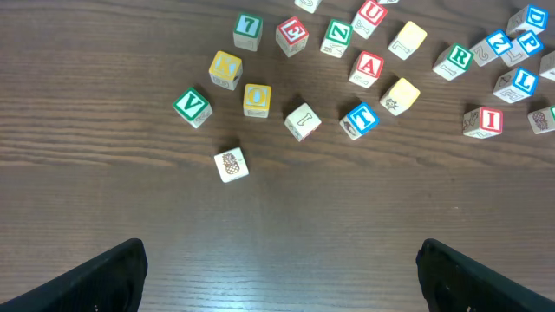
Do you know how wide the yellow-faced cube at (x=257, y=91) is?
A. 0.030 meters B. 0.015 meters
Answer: A
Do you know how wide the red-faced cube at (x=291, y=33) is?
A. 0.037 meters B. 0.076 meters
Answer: A
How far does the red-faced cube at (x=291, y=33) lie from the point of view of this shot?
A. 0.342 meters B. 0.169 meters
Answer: A
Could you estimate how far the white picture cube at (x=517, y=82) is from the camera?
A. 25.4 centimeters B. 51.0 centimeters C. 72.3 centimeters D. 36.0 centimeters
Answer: D
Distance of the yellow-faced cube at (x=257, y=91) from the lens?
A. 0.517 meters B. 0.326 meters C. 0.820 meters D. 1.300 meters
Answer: B
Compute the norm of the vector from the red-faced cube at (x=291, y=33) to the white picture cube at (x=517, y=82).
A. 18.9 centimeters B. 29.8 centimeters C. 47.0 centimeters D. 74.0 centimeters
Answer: B
